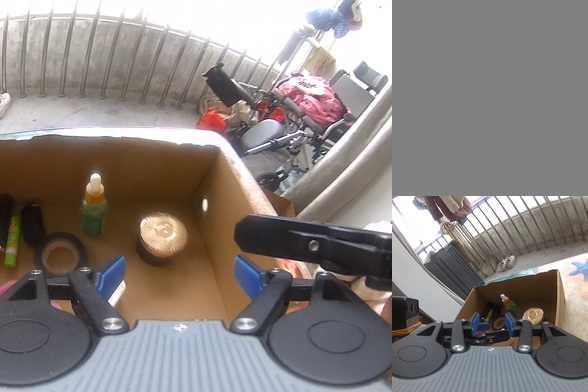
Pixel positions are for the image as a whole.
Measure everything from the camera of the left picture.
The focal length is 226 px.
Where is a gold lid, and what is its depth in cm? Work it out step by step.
Pixel: (162, 238)
Opposite edges: (139, 235), (187, 235)
Span in the image = 187 - 139 = 48 px
True span ~ 5.6 cm
Depth = focal length * true span / span in the image = 226 * 5.6 / 48 = 26.4 cm
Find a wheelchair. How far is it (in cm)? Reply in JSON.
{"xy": [298, 120], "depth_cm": 107.0}
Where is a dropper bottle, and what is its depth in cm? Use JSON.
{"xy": [94, 208], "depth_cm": 23.3}
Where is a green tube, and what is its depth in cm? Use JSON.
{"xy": [12, 241], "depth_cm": 20.6}
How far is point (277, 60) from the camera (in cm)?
133.6
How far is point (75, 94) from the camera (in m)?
1.283
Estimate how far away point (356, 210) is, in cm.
84.5
